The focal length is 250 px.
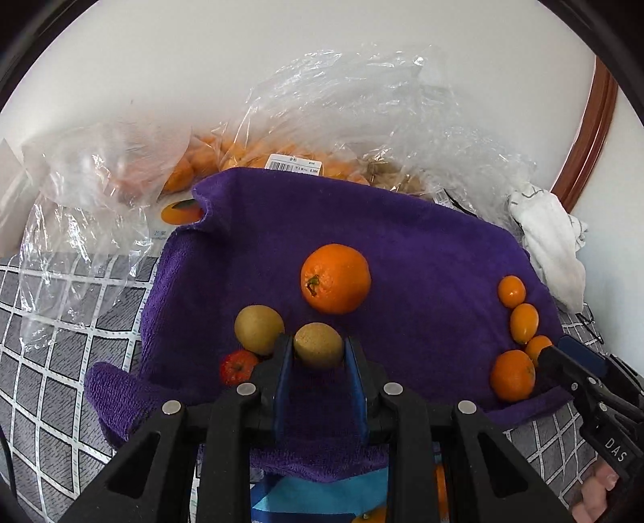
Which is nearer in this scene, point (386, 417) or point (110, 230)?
point (386, 417)

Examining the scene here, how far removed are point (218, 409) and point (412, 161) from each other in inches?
11.94

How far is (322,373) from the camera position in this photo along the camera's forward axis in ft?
0.428

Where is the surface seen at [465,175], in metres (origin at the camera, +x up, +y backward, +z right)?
(0.150, -0.287, 0.211)

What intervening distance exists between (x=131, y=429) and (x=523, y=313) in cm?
28.0

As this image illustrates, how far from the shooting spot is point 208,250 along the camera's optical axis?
0.145 metres

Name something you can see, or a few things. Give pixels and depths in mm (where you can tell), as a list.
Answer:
- towel [403,241]: 223 mm
- kiwi [318,345]: 109 mm
- checked cloth [56,362]

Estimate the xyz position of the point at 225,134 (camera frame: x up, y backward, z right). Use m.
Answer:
(0.162, -0.227, -0.103)

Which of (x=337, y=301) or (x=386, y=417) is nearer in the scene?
(x=386, y=417)

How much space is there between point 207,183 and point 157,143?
0.288 feet

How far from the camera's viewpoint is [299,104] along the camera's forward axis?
0.748 feet

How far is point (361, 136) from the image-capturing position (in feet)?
0.854

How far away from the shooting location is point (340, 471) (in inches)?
3.19

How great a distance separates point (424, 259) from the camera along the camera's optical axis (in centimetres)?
21.3

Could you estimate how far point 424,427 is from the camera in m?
0.057

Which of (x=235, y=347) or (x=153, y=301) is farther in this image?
(x=235, y=347)

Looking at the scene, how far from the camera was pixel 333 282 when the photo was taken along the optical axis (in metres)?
0.134

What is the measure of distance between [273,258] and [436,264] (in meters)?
0.146
